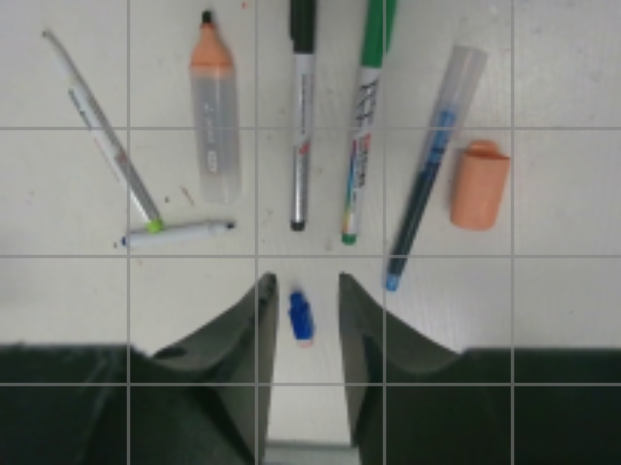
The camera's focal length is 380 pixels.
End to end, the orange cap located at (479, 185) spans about 5 cm.
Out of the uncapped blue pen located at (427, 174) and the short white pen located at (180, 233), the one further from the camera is the short white pen.
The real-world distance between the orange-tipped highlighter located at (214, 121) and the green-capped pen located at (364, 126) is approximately 8 cm.
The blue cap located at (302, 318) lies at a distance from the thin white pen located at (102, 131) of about 18 cm.
